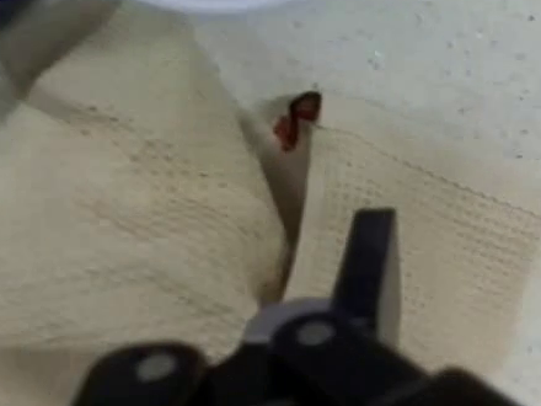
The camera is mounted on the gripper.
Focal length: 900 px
the point at (445, 176) depth value	0.359 m
range to the point at (445, 278)	0.353 m
dist the beige cloth near (107, 236) to the point at (192, 122)	0.049 m
the beige cloth near (107, 236) observed depth	0.320 m
depth at the point at (267, 212)	0.331 m
